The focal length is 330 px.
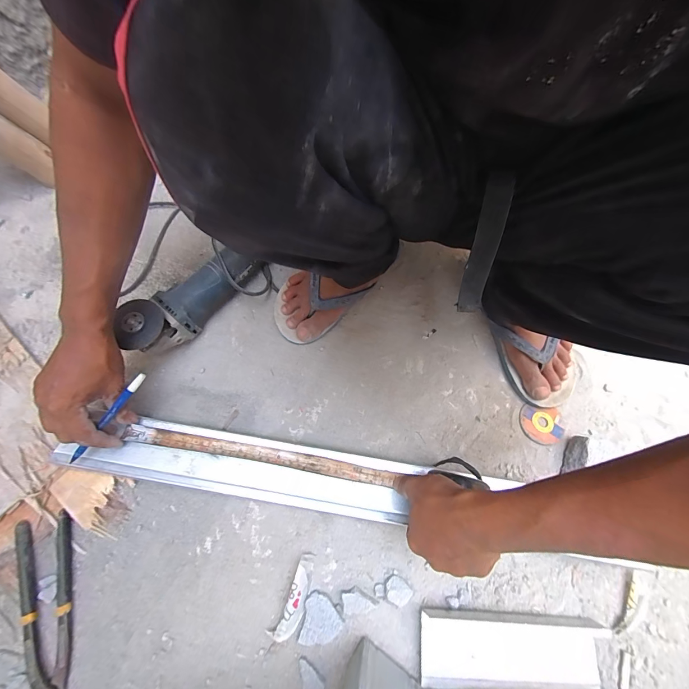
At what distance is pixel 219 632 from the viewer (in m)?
0.397

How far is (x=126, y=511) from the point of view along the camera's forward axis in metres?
0.441

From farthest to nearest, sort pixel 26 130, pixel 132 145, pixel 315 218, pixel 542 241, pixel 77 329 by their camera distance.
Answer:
pixel 26 130
pixel 77 329
pixel 132 145
pixel 542 241
pixel 315 218

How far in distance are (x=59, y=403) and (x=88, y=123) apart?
27.8cm

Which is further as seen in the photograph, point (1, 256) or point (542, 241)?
point (1, 256)

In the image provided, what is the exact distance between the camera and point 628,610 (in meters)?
0.412

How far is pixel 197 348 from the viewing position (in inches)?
20.44

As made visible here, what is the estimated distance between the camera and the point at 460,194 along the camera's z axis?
0.322 m

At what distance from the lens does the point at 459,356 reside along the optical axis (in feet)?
1.749

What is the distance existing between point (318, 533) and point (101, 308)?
1.251 feet

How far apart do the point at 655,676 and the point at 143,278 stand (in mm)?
895

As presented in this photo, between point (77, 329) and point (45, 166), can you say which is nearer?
point (77, 329)

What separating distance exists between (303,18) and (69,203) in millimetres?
322

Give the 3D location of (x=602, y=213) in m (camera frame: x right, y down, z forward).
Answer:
(0.179, -0.091, 0.228)

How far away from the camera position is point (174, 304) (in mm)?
474

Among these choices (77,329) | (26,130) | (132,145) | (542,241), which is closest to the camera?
(542,241)

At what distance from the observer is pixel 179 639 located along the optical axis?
0.394m

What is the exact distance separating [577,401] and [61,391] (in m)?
0.690

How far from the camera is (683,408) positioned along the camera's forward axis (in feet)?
1.689

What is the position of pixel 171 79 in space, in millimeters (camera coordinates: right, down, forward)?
(-67, -102, 127)

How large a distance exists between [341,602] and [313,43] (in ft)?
1.694

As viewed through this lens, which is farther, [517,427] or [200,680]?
[517,427]

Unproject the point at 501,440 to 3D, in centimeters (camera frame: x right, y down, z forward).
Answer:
(23.4, 14.3, 49.0)
